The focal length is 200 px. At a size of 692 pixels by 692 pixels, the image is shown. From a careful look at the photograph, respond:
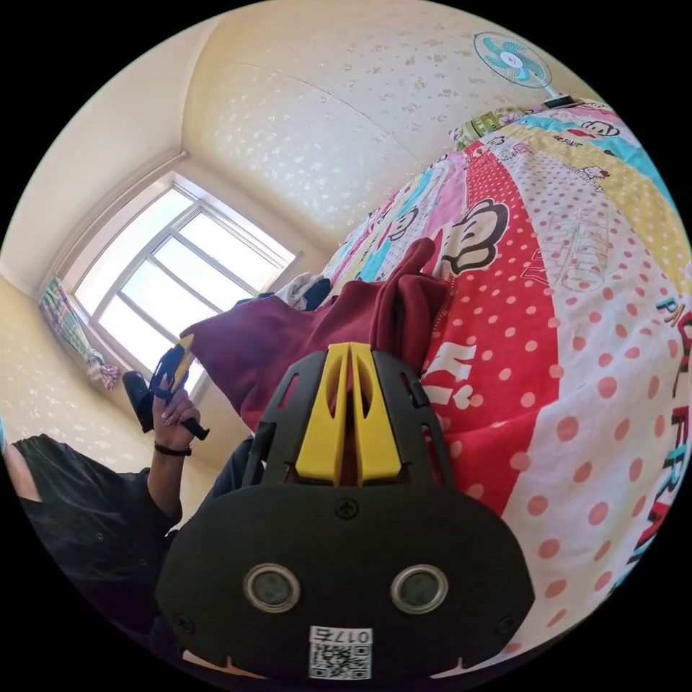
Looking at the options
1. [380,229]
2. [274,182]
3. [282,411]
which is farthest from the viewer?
[274,182]

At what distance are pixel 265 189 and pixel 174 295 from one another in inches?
53.27

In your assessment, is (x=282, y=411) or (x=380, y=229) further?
(x=380, y=229)

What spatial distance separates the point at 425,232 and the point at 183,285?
2.027 metres

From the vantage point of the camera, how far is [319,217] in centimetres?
166.0

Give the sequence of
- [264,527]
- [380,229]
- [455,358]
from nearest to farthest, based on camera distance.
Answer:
[264,527]
[455,358]
[380,229]

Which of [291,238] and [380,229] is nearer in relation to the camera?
[380,229]

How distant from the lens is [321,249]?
6.381 feet

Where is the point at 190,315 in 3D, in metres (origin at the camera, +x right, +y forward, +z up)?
(-1.388, 1.475, 0.335)

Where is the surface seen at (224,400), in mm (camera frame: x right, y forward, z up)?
(-1013, 1485, -396)

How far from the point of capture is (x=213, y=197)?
1446mm

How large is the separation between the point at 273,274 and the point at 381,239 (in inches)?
65.33

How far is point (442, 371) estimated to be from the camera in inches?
4.92

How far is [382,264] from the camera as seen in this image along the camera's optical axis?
17.35 inches

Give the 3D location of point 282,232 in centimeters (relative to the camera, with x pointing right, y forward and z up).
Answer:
(-63.8, 178.2, 122.2)

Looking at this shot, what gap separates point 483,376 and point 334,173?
1.816 meters

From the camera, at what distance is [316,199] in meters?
1.490

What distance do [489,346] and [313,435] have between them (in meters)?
0.113

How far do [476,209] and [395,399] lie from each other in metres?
0.345

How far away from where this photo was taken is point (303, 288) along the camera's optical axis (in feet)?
2.351

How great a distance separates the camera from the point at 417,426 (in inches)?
2.80

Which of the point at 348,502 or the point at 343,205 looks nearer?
the point at 348,502

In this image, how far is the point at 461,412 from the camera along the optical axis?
0.096 m
